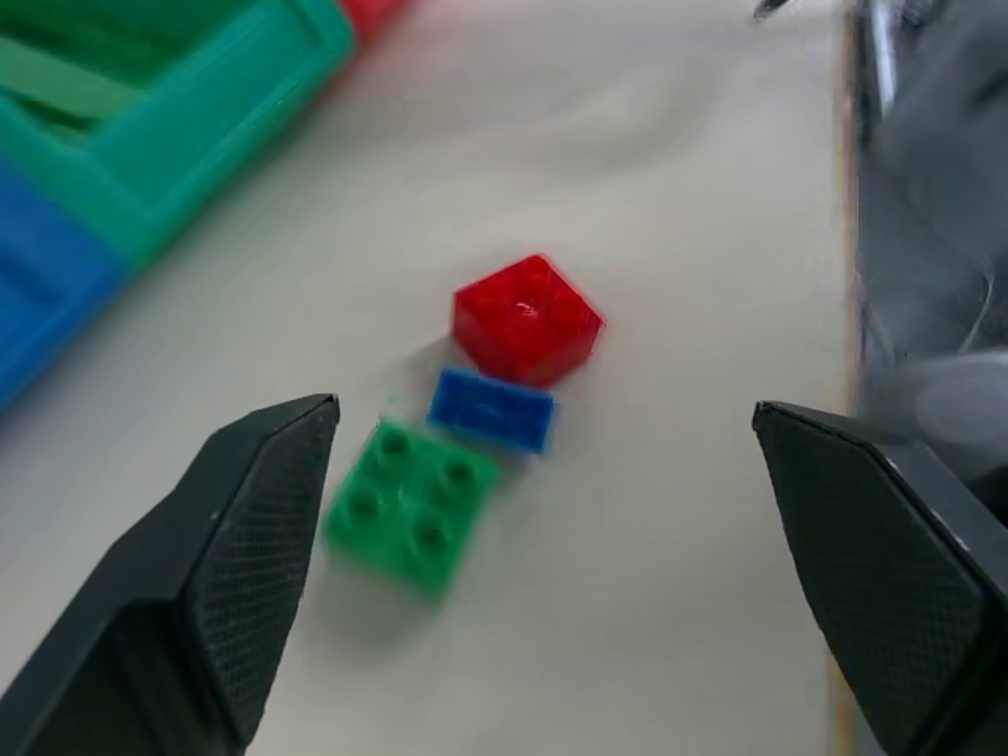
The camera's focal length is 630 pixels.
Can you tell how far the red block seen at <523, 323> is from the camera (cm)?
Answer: 17.5 cm
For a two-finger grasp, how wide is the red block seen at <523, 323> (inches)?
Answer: 1.4 in
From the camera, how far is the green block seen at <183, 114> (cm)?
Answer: 17.5 cm
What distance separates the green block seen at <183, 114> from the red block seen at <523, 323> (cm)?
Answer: 11.4 cm
